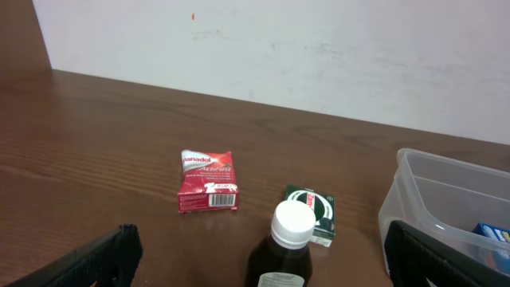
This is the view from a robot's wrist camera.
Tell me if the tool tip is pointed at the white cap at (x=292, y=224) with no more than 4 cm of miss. No
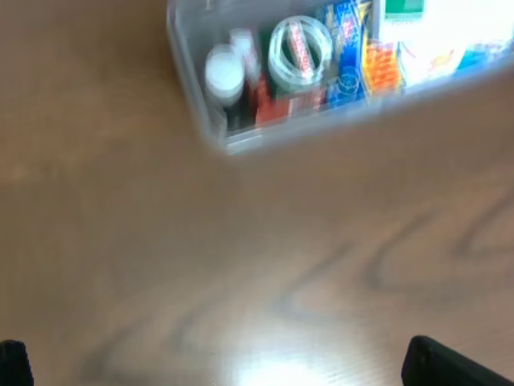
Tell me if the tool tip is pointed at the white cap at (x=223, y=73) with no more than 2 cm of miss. No
